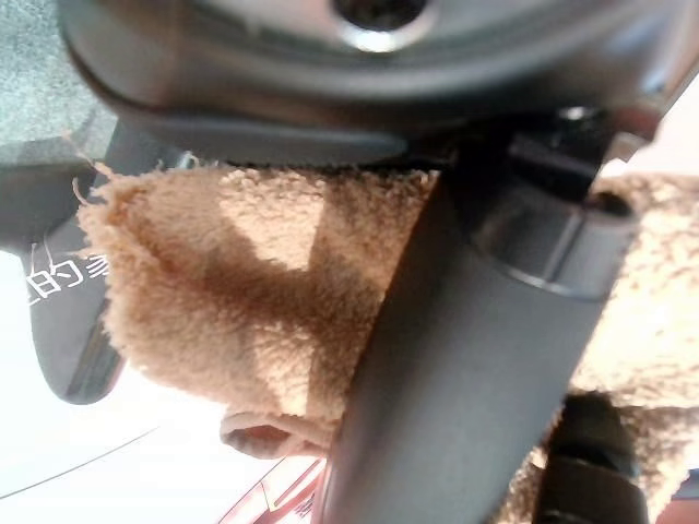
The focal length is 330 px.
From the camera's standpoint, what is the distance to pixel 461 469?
0.213ft

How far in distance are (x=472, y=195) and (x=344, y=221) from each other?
0.03 meters

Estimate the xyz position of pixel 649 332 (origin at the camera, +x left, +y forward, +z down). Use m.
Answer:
(-0.059, 0.069, 0.011)

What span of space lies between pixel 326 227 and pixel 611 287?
5.3 centimetres

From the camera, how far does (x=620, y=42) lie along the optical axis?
0.143 feet

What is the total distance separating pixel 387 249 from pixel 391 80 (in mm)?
32

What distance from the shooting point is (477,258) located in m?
0.05

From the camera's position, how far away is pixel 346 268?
0.237 ft

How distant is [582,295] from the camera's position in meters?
0.05

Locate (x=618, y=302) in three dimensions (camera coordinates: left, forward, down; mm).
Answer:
(-51, 68, 5)

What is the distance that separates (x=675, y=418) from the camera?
2.98 inches

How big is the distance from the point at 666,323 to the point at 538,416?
0.112 feet

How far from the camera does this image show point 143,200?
0.07 metres

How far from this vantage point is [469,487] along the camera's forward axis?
0.217ft
